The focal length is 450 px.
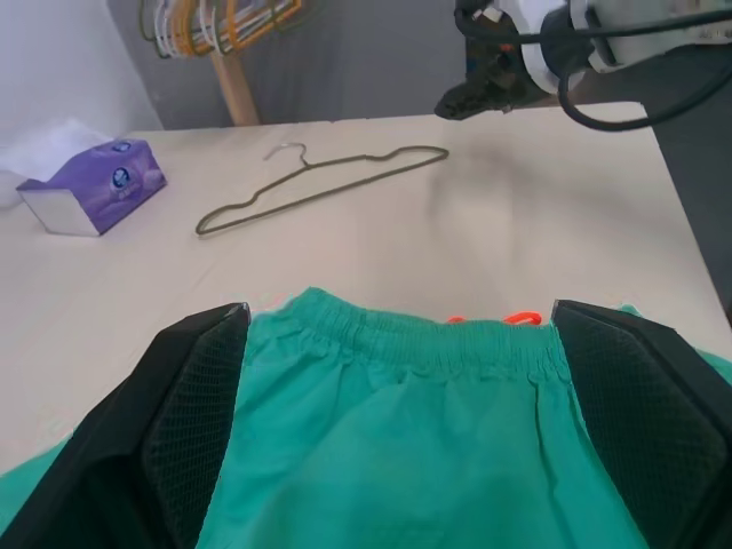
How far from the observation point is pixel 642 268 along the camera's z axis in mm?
296

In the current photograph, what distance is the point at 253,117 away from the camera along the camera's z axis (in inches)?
28.38

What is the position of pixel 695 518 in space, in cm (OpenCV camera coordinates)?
(4.5, 3.4, 6.1)

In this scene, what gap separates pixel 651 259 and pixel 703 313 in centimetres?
5.4

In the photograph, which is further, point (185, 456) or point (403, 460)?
point (403, 460)

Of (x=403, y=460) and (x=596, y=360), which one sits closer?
(x=596, y=360)

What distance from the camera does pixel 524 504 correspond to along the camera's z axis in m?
0.17

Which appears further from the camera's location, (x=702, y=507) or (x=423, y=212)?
(x=423, y=212)

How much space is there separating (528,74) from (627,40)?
6.1 centimetres

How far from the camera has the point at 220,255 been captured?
419 mm

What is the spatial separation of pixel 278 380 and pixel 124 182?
0.39 metres

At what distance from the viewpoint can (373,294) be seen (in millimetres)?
330

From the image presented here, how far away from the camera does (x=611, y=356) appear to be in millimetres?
80

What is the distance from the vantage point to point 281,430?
228mm

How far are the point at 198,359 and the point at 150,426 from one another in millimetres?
16

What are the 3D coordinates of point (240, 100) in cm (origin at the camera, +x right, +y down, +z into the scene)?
(-19.4, -26.7, 69.3)

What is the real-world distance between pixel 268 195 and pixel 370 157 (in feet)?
0.41

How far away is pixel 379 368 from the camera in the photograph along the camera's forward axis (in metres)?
0.25

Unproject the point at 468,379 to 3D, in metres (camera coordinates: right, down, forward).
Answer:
(0.053, 0.055, 0.233)

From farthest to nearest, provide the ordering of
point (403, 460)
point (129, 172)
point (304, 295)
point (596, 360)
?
point (129, 172) → point (304, 295) → point (403, 460) → point (596, 360)

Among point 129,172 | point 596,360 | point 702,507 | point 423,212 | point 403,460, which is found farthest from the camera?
point 129,172

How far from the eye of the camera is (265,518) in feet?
0.61

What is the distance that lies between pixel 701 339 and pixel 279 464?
0.770ft
